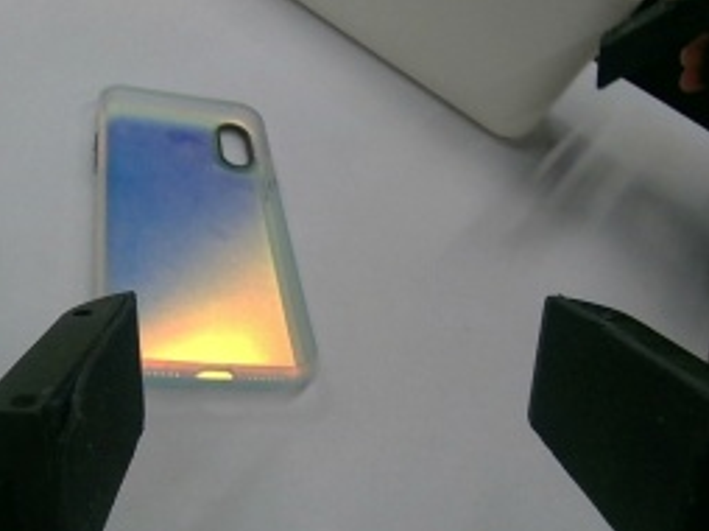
Please report the distance between the lens and the phone case. In m, please. Return JSON.
Answer:
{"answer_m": 0.237}
How wide should I open the fingers to get around the phone case in m? Return JSON.
Answer:
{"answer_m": 0.076}
